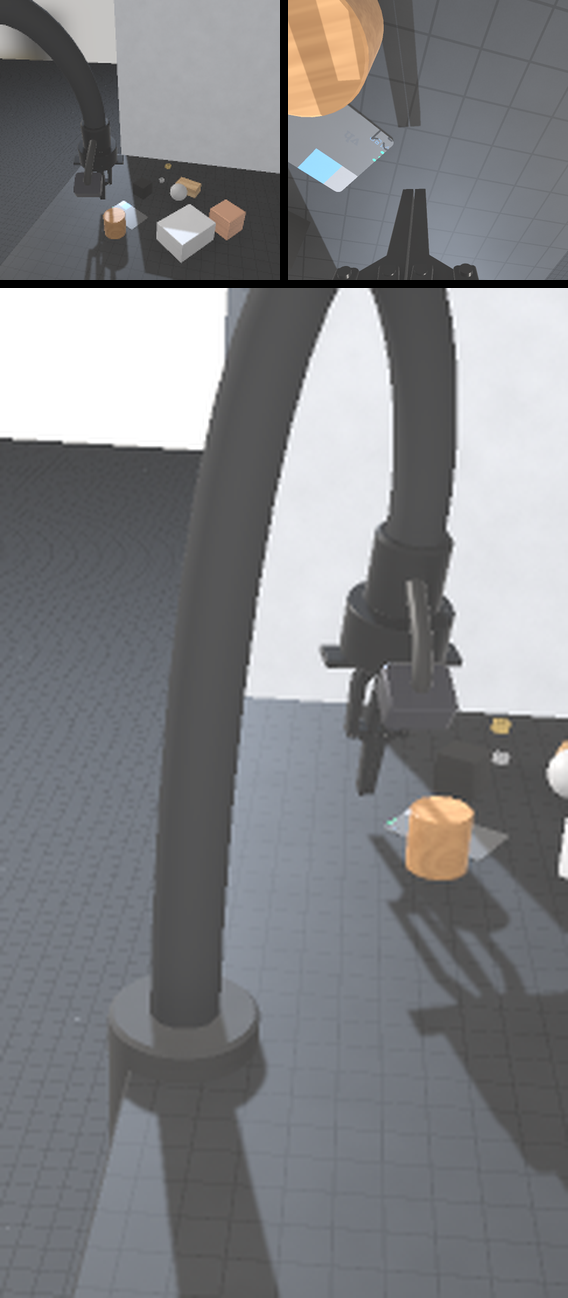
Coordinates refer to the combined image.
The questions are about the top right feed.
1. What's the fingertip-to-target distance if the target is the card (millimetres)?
70mm.
